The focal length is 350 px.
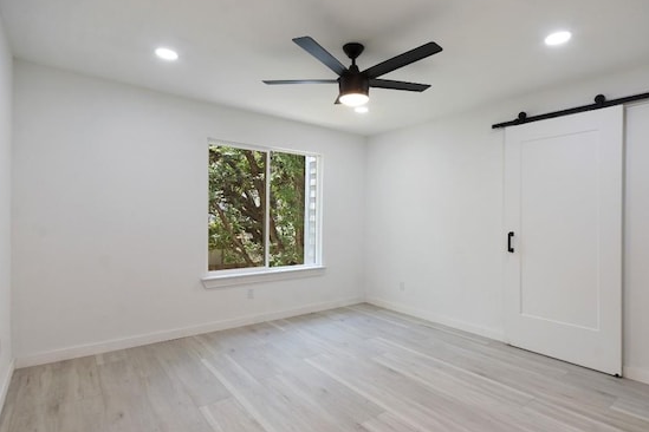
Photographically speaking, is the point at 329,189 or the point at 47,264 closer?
the point at 47,264

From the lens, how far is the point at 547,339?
326cm

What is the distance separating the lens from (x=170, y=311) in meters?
3.77

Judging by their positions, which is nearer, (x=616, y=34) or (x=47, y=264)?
(x=616, y=34)

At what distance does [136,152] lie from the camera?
11.8ft

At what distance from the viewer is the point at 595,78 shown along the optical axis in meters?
3.03

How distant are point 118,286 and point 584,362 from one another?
4.39 metres

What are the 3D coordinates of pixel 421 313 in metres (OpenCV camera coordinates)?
(1.29, 1.29, 4.53)

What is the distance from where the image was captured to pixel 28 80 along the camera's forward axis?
3.09m

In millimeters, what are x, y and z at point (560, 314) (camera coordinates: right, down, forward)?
(2232, 933, 3176)

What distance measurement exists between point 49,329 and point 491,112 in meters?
4.83

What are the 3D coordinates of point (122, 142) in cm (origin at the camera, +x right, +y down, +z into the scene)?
(-197, -72, 351)

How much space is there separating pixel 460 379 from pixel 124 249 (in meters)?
3.31

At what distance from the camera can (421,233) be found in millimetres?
4596

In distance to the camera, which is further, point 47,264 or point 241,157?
point 241,157

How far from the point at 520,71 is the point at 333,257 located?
3244mm

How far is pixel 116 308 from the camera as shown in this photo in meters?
3.46

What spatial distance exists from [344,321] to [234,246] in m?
1.68

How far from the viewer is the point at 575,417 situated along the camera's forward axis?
7.33 feet

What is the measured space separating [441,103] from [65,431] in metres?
4.15

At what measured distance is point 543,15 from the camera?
216 centimetres

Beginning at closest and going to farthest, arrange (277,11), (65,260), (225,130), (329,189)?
(277,11) < (65,260) < (225,130) < (329,189)

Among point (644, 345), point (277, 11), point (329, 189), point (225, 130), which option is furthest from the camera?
point (329, 189)
